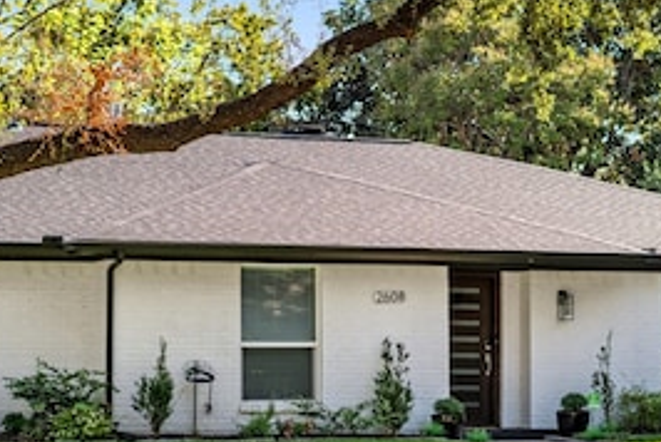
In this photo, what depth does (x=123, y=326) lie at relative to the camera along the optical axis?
22143 millimetres

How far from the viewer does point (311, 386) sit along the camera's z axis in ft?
75.3

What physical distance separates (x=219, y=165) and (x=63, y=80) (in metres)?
12.8

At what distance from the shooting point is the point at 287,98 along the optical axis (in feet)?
44.2

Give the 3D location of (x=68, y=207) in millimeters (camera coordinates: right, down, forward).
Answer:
(-3631, -188, 23304)

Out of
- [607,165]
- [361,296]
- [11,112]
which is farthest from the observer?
[607,165]

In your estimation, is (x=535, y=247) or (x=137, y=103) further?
(x=535, y=247)

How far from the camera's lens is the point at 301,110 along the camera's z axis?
175 feet

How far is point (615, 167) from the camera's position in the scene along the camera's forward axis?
169 ft

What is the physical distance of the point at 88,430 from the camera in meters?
21.1

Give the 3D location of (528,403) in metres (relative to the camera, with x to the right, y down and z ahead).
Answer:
(2.83, 2.61, 24.04)

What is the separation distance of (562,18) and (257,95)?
4.57 m

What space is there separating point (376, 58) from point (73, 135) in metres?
36.8

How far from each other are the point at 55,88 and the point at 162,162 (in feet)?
42.3

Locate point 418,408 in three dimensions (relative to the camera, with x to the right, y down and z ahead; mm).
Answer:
(1213, 2580, 23089)

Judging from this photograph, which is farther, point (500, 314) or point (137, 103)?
point (500, 314)

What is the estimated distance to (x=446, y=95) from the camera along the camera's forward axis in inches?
1837

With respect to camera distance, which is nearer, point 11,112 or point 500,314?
point 11,112

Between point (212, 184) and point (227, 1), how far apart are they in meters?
10.7

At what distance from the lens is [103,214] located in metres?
23.0

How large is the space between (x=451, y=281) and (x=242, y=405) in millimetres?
3785

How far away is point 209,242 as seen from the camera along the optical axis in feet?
71.5

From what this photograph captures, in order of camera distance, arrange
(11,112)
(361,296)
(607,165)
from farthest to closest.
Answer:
1. (607,165)
2. (361,296)
3. (11,112)
